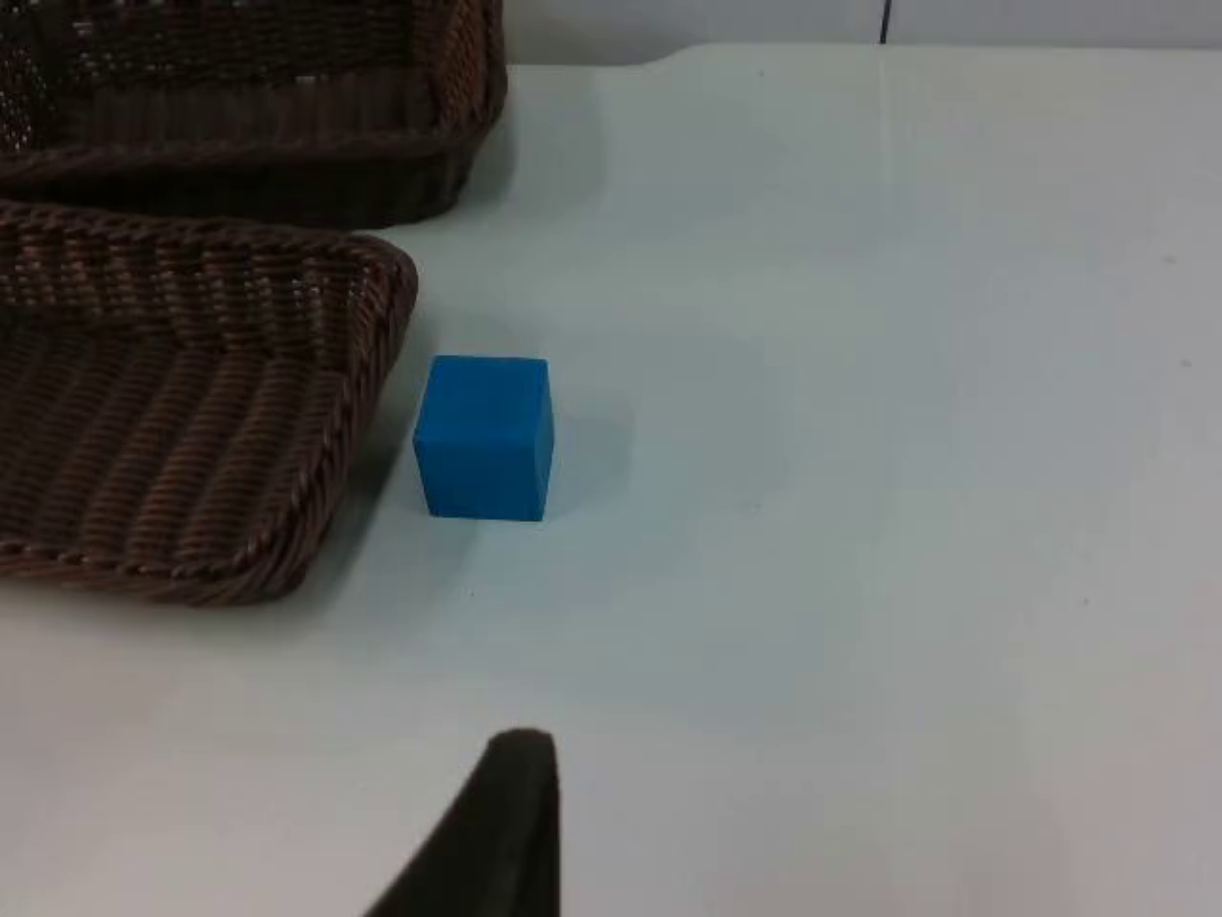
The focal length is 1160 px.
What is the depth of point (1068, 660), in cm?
44.1
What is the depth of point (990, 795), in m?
0.408
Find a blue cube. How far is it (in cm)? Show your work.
Location: (485, 440)
Edges: (481, 517), (486, 357)
Size in the image = √((486 − 481)² + (517 − 357)²) = 160 px
Actual size ≈ 6.8 cm
Distance from the camera = focal length × actual size / size in the image = 1160 × 6.8 / 160 = 49.3 cm
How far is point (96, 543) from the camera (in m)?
0.480
